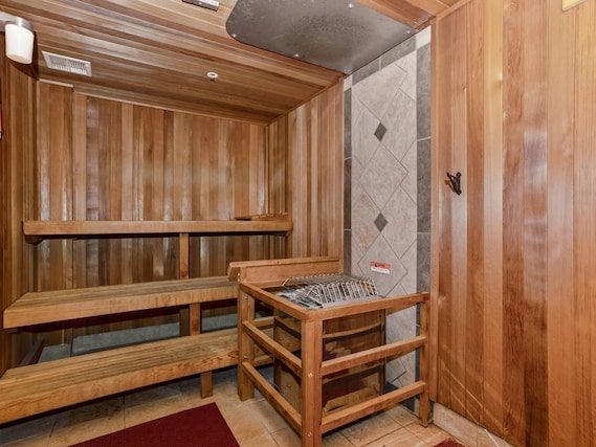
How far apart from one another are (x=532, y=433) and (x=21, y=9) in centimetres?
303

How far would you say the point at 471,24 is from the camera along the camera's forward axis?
1454 millimetres

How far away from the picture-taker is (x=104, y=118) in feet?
8.95

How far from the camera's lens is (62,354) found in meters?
2.61

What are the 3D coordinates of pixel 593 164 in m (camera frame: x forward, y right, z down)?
(1.07, 1.03, -0.20)

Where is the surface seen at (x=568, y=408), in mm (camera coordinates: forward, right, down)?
(1146, 1001, 686)

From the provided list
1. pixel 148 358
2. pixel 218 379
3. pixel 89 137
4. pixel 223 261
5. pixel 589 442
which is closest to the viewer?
pixel 589 442

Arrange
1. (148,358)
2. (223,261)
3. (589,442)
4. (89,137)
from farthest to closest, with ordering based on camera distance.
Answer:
(223,261), (89,137), (148,358), (589,442)

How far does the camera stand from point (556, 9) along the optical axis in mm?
1166

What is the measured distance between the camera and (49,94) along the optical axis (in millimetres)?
2513

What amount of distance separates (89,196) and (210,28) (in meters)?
1.77

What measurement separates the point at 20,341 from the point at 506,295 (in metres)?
2.77

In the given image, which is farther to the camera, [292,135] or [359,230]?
[292,135]

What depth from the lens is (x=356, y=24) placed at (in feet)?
5.50

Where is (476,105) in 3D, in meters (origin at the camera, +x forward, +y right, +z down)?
(1.45, 0.83, -0.55)

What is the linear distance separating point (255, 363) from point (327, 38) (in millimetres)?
1967

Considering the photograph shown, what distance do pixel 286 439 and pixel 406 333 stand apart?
830 millimetres

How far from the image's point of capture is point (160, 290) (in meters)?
2.20

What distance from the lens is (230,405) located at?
193 cm

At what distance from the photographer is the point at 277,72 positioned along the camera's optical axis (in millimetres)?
2215

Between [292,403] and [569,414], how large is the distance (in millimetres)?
1201

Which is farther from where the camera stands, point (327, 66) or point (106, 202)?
point (106, 202)

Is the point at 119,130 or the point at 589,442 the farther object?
the point at 119,130
